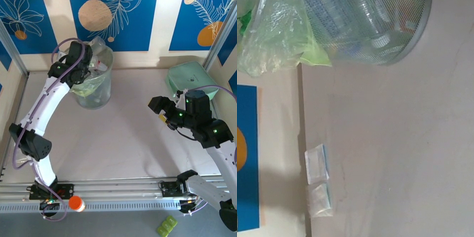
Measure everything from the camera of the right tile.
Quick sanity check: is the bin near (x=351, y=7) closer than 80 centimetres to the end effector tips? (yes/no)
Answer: yes
